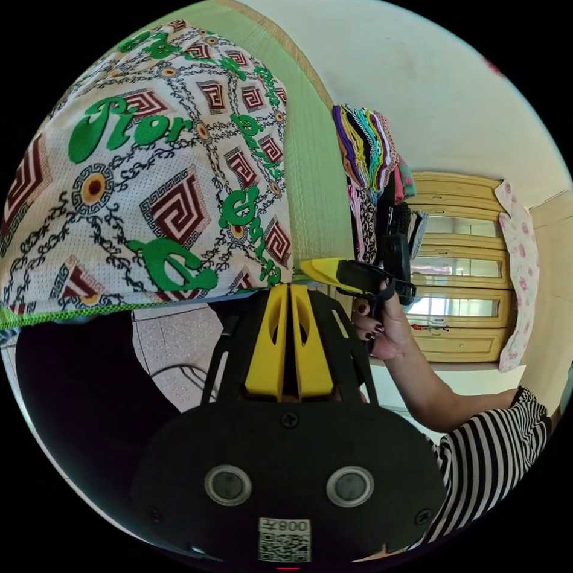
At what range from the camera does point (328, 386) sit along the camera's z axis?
6.1cm

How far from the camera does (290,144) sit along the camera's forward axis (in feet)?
0.86

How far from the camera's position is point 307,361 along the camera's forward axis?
0.07 meters

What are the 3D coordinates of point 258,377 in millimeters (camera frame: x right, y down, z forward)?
(-12, 38, 64)

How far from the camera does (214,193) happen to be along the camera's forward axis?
13.5cm

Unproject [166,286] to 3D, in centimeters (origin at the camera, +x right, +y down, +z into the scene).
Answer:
(-8.4, 0.0, 10.3)

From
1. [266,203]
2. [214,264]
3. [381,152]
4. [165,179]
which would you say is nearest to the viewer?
[165,179]

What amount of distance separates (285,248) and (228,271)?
4.20 inches

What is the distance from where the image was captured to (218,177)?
136 millimetres

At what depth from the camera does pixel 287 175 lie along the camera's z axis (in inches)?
10.29

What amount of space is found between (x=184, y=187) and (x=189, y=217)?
2.6 centimetres

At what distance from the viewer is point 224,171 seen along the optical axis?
5.62 inches

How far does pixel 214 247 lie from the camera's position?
13.8cm

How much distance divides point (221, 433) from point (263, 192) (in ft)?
0.75

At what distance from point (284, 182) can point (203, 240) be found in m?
0.18

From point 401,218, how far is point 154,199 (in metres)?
1.49

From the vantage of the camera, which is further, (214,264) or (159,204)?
(214,264)

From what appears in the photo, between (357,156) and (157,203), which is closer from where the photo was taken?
(157,203)

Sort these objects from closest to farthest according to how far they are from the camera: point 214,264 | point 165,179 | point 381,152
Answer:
point 165,179 < point 214,264 < point 381,152

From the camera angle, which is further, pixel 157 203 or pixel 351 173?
pixel 351 173

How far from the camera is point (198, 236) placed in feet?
0.41

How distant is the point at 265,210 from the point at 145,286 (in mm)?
162

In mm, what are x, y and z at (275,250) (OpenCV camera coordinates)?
(-14, -45, 216)
